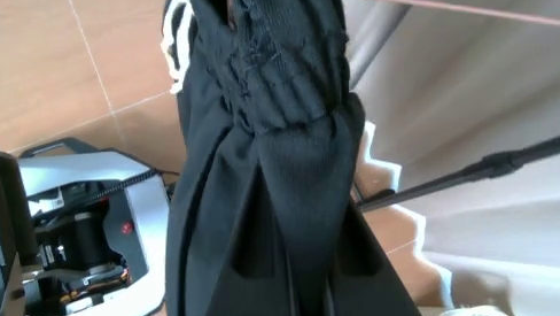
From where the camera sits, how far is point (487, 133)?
2.804 ft

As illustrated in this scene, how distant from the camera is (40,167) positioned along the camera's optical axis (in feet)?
3.175

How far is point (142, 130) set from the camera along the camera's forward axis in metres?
1.289

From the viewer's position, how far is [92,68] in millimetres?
1316

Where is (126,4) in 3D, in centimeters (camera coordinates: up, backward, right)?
(58.3, -139.3, -58.4)

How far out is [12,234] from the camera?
1.429 feet

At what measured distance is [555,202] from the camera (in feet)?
2.475

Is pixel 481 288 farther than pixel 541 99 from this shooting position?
Yes

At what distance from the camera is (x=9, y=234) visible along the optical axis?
428 mm

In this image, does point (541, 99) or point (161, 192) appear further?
point (161, 192)

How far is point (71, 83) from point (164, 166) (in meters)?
0.455

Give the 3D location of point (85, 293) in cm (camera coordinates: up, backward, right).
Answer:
(-38.9, -100.1, -56.0)

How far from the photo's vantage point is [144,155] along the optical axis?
4.161ft

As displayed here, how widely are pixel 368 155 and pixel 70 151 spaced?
988mm

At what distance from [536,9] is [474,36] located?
19.5cm

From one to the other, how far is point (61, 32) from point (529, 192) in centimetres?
154.0

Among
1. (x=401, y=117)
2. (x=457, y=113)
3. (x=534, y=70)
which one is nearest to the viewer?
(x=534, y=70)

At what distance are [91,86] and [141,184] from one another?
0.532 m

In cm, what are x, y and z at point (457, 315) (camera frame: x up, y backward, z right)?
(-39.9, -92.1, 44.8)

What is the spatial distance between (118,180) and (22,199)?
1.617ft

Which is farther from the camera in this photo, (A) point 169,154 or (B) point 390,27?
(A) point 169,154

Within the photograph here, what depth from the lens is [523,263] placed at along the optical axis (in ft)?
2.616

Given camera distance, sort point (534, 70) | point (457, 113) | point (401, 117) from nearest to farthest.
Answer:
1. point (534, 70)
2. point (457, 113)
3. point (401, 117)
